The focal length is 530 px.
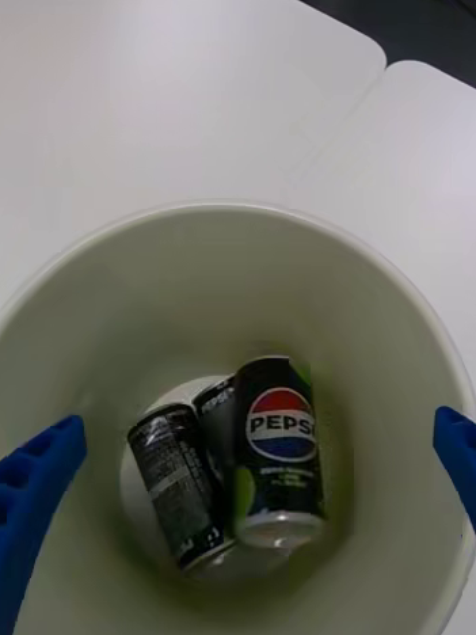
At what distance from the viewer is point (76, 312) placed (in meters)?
0.258

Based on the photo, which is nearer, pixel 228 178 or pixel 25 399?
pixel 25 399

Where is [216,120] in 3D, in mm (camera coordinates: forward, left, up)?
(544, 23, 206)

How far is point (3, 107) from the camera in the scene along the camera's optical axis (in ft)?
1.776

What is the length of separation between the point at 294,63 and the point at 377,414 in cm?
44.4

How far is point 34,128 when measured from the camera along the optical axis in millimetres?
533

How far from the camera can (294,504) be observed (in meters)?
0.286

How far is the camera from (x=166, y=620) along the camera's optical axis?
27.1cm

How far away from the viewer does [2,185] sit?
0.509 m

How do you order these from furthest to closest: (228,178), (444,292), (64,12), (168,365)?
(64,12) > (228,178) > (444,292) > (168,365)

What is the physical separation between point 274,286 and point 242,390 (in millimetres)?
74

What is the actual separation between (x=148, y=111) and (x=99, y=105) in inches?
2.02

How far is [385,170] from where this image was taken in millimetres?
527

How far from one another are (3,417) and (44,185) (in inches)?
13.22

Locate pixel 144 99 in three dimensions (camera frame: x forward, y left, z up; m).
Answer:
(0.550, 0.099, 0.230)

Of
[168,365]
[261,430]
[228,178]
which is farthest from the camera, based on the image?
[228,178]

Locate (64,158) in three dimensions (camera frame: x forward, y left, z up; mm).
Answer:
(522, 171, 157)

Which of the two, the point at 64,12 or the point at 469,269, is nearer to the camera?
the point at 469,269

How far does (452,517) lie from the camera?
0.207m

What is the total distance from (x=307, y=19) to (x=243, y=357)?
0.452 meters

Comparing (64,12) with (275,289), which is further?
(64,12)

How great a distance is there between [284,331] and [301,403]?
4.4cm

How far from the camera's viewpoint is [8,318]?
22.3 centimetres
